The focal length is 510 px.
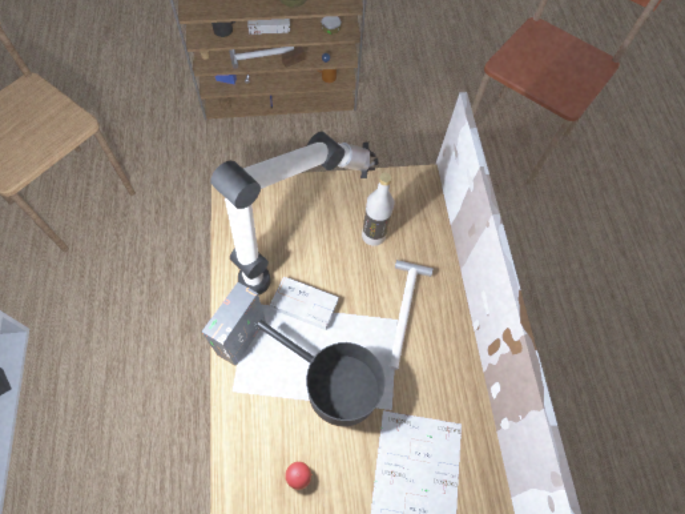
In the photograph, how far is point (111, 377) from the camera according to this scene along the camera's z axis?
1940mm

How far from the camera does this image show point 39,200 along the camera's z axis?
2.288m

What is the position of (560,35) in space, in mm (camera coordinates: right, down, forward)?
(936, -950, 2241)

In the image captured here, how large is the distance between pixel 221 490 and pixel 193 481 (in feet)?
2.103

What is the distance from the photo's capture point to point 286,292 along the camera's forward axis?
1445 mm

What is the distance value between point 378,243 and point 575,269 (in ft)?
3.773

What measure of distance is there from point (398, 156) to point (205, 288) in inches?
43.79

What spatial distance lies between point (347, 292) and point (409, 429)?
0.422 metres

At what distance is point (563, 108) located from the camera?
2.052m

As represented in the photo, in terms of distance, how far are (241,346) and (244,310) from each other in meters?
0.157

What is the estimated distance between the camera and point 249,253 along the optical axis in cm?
128.7

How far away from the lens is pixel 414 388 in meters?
1.374

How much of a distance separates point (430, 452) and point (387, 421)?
132 millimetres

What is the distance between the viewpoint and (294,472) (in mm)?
1207

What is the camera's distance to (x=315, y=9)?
6.928 feet

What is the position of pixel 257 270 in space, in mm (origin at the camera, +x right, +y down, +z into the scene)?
(-230, 38, 1360)

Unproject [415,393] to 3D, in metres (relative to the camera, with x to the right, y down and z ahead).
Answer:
(0.199, 0.372, 1.367)

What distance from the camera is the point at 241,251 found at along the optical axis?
1.274 metres
